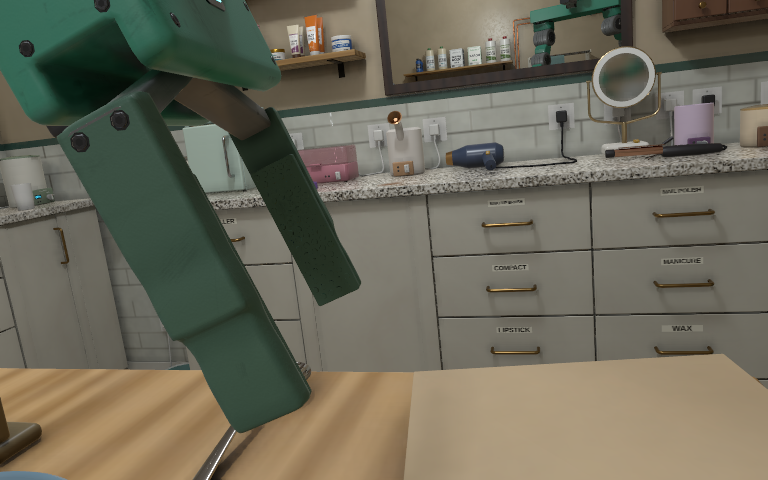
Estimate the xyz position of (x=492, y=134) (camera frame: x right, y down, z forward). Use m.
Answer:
(0.387, -0.376, 2.003)

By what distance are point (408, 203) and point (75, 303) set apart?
156.4 cm

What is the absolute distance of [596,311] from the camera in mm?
1554

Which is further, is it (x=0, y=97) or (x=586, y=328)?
(x=0, y=97)

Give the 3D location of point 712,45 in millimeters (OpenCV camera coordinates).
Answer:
(1041, -617, 1782)

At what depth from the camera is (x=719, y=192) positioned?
141.6 centimetres

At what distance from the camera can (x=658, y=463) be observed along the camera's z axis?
9.63 inches

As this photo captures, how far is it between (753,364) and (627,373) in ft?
4.740

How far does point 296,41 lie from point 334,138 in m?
0.372

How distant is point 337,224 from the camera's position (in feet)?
5.534

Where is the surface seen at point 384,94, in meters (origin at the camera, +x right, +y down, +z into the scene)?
(0.002, -0.536, 2.069)

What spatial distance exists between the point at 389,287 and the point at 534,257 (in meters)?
0.432

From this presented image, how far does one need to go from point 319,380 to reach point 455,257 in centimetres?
121.8

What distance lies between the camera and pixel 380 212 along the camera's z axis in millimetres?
1646

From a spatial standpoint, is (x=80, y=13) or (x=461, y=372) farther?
(x=461, y=372)

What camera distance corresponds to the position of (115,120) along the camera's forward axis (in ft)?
0.448

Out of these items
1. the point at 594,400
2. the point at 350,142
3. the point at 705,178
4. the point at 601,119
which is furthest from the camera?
the point at 350,142

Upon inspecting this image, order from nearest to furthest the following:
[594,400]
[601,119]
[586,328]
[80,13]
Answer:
[80,13] → [594,400] → [586,328] → [601,119]

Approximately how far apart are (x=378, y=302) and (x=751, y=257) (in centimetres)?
100.2

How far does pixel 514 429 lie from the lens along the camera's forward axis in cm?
28.3

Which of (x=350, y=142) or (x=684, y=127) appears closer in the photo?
(x=684, y=127)

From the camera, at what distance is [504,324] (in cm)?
162.6

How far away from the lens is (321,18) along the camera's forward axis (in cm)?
203.0
